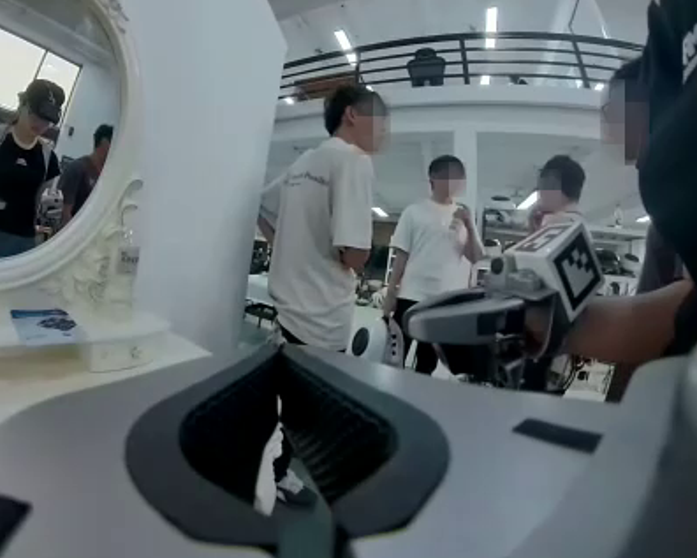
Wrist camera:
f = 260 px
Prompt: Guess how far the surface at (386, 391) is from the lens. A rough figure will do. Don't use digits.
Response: seventy-seven millimetres

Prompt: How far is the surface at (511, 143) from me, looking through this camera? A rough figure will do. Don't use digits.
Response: two thousand four hundred forty-six millimetres

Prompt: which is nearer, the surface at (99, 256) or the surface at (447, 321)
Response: the surface at (447, 321)

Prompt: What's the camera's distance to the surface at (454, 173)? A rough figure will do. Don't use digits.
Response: one thousand five hundred fifty-two millimetres

